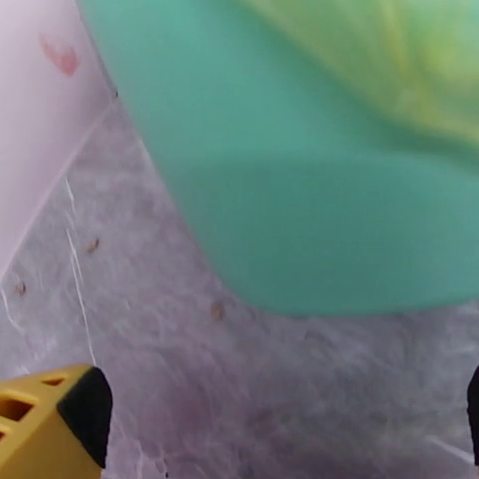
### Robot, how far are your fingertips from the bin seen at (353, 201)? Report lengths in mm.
53 millimetres.

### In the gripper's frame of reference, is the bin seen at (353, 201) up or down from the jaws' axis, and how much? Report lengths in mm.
Up: 26 millimetres.

